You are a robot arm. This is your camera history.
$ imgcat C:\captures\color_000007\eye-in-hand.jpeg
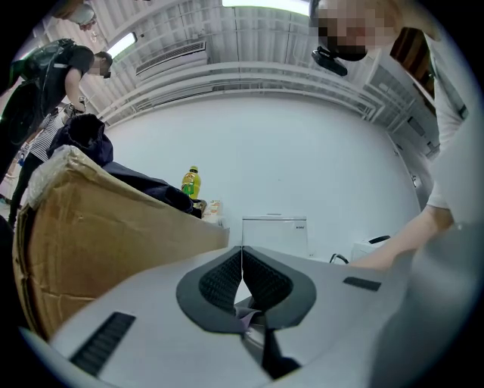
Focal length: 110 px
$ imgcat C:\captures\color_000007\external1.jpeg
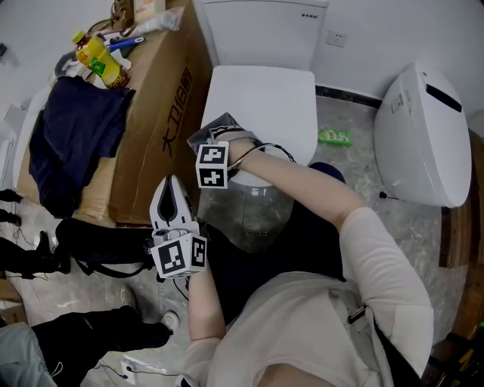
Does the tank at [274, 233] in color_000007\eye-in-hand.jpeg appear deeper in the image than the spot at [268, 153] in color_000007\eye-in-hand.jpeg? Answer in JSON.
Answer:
{"value": false}
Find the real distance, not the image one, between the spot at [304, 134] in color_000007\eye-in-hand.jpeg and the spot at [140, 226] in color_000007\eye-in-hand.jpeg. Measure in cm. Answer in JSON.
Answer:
{"value_cm": 145.4}
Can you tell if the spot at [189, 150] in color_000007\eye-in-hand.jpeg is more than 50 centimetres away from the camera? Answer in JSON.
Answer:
{"value": true}
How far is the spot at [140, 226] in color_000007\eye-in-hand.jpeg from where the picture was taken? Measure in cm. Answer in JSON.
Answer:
{"value_cm": 10.2}
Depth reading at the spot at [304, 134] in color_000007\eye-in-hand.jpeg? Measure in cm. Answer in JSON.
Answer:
{"value_cm": 108.7}
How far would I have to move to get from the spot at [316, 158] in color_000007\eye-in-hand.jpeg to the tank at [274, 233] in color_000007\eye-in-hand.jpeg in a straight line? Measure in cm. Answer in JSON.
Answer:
{"value_cm": 88.6}
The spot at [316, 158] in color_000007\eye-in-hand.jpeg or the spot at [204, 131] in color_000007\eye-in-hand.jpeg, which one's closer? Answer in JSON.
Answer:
{"value": "spot at [316, 158] in color_000007\\eye-in-hand.jpeg"}
